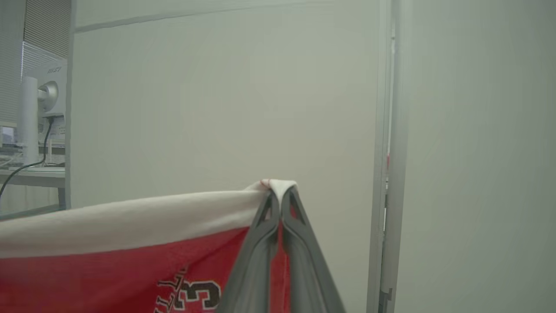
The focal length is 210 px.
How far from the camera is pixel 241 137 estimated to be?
56.7cm

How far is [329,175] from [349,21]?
0.354 meters

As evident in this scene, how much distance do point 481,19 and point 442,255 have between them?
511 millimetres

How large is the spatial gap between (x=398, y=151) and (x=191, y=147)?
53.2cm

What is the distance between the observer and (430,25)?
43.3 centimetres

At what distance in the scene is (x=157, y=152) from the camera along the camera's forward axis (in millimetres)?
631

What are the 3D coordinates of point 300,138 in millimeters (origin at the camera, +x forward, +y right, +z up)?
(532, 55, 88)

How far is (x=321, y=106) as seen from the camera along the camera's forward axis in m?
0.511

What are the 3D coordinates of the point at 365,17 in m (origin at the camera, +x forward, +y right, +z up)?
(0.464, 0.192, 0.347)

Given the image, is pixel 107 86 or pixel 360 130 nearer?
pixel 360 130

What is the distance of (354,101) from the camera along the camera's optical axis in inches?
19.37

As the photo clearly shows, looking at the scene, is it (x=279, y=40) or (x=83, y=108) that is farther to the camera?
(x=83, y=108)

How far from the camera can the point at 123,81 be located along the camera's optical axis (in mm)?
628

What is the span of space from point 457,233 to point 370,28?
0.501 metres

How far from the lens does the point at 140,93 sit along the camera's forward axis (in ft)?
2.040

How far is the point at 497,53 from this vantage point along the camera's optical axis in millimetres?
410

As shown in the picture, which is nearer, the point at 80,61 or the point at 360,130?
the point at 360,130

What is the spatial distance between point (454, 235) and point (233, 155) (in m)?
0.564

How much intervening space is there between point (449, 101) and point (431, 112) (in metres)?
0.040

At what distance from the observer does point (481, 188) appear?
45.5 centimetres

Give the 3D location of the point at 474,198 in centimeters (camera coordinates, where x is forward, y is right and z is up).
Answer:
(46.1, 43.4, -5.4)
